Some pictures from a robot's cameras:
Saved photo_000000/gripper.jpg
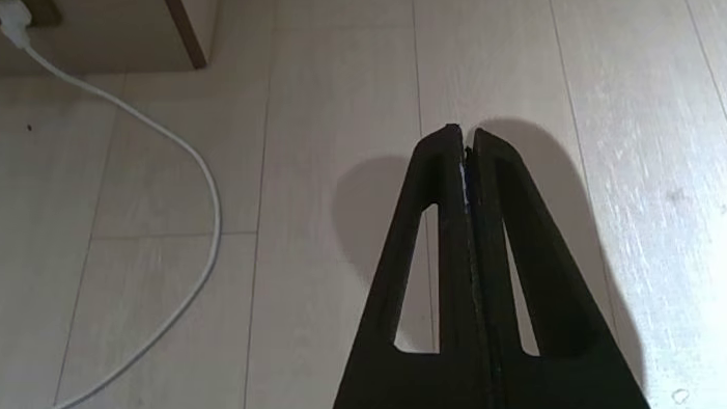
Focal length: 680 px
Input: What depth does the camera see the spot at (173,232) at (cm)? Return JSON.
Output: {"result_cm": 80.6}
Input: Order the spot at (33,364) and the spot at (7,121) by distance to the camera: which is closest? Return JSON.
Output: {"result": "spot at (33,364)"}
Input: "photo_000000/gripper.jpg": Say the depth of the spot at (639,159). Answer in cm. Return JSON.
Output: {"result_cm": 80.9}
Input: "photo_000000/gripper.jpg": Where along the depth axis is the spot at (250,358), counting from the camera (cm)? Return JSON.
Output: {"result_cm": 72.9}
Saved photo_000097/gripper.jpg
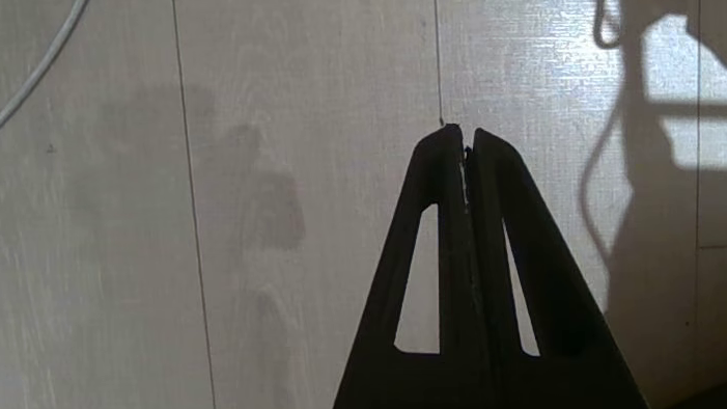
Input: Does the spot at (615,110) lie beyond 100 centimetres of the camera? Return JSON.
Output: {"result": false}
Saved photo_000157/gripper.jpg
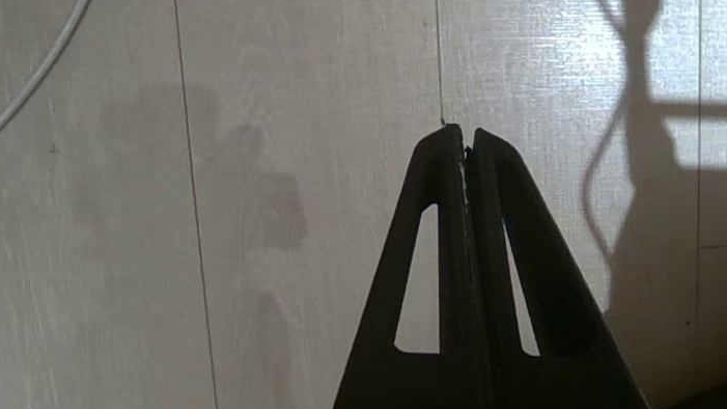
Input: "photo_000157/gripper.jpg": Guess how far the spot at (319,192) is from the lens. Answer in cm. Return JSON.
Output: {"result_cm": 53.1}
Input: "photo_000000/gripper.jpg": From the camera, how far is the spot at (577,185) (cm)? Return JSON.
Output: {"result_cm": 79.9}
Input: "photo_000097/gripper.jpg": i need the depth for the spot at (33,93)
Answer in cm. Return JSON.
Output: {"result_cm": 53.2}
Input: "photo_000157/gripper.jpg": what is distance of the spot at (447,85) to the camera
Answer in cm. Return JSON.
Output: {"result_cm": 50.8}
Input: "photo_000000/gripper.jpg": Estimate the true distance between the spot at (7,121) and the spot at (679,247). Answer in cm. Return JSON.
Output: {"result_cm": 85.2}
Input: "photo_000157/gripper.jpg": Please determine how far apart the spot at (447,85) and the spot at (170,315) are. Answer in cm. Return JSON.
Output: {"result_cm": 28.9}
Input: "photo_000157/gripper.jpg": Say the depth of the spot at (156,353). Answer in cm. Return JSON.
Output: {"result_cm": 56.9}
